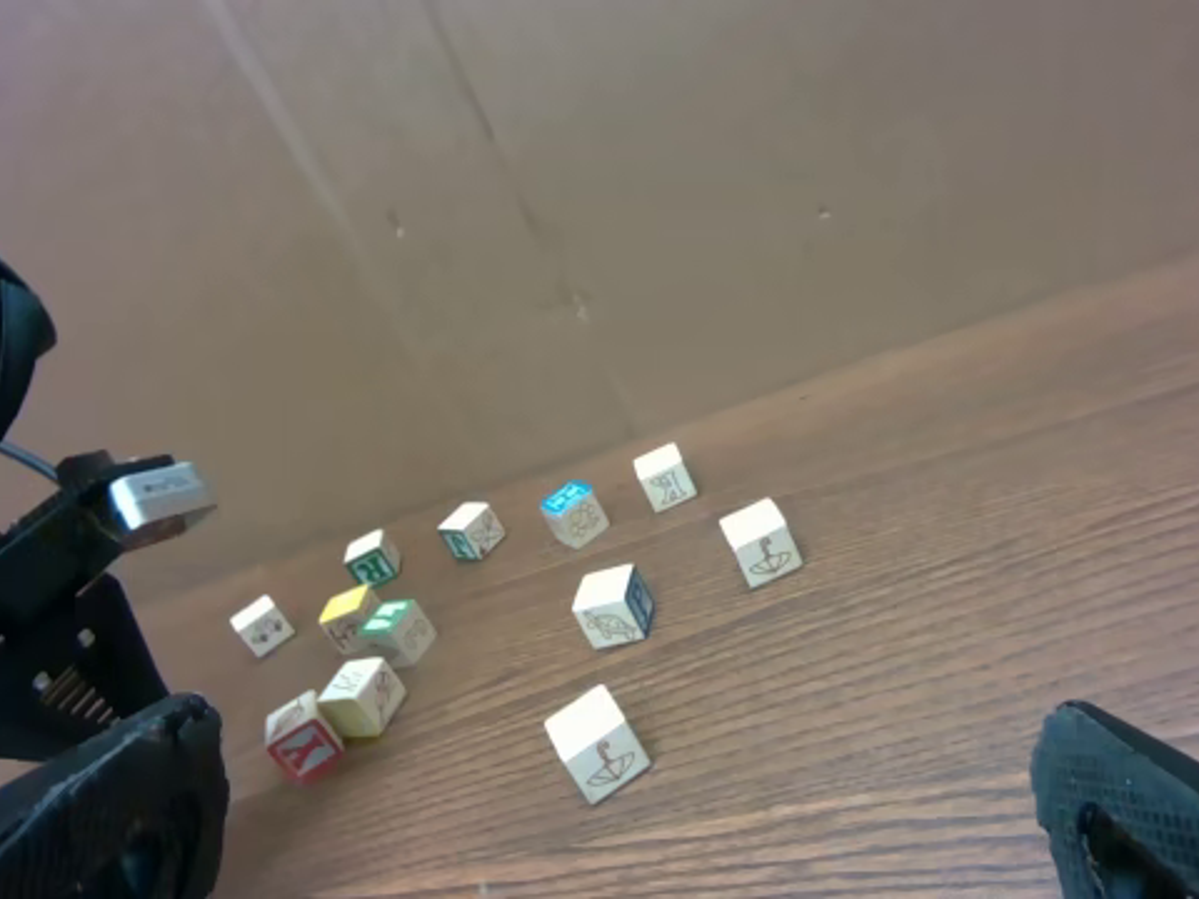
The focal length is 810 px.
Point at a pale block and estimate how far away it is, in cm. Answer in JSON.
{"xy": [603, 757], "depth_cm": 33.2}
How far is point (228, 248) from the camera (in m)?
0.629
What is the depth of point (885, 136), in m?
0.526
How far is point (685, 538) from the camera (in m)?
0.492
